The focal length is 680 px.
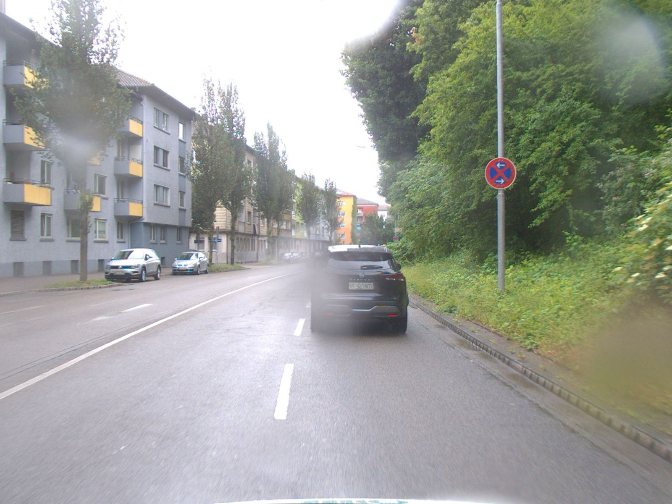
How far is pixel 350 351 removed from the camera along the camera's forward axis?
34.8 feet

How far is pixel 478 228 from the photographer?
21784mm

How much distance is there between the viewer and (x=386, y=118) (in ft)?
144

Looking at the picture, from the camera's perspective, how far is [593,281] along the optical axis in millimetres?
12817

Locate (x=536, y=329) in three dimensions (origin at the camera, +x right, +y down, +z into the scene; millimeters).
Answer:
(3034, 1114, 10376)

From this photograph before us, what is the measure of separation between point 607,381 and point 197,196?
4627 cm

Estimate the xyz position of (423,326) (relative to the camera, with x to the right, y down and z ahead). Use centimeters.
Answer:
(184, 147, 1423)

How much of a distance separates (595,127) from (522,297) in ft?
27.4

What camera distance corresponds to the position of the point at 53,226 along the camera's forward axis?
37252 millimetres

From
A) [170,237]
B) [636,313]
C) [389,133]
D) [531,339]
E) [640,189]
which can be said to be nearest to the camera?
[636,313]

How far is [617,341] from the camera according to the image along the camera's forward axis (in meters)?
8.15

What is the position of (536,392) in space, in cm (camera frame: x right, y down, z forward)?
(227, 152, 777)

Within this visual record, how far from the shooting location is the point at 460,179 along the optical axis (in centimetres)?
1910

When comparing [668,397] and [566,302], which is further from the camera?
[566,302]

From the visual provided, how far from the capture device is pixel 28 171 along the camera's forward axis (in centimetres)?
3487

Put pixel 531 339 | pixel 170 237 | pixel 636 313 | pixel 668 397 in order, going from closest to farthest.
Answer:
pixel 668 397, pixel 636 313, pixel 531 339, pixel 170 237

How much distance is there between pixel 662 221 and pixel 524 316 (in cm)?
271

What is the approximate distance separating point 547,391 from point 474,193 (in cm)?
1166

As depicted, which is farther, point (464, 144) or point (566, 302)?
point (464, 144)

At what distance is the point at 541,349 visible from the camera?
953cm

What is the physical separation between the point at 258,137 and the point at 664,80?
5975 cm

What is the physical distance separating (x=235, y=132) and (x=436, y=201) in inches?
1456

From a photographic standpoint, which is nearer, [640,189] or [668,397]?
[668,397]
